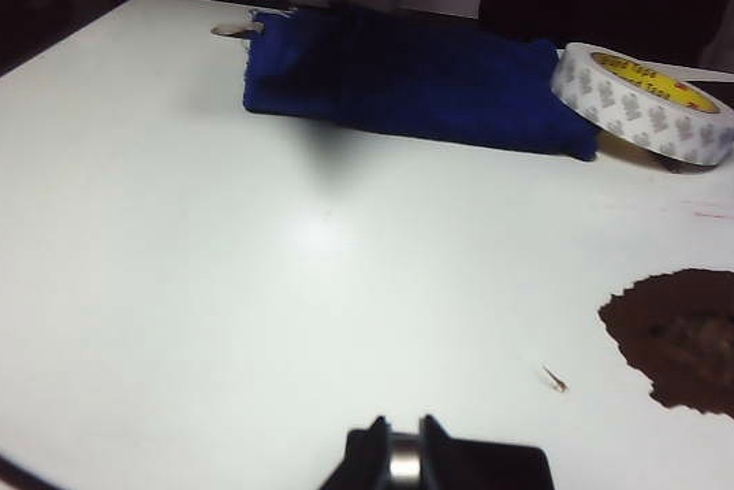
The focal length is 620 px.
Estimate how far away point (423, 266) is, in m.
0.241
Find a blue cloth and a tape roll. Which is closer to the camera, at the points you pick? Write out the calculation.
Blue cloth: at (356, 67), depth ≈ 37.5 cm
Tape roll: at (656, 111), depth ≈ 33.4 cm
Depths: 33.4 < 37.5
Answer: tape roll
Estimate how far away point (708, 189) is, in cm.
34.5
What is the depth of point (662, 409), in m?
0.204
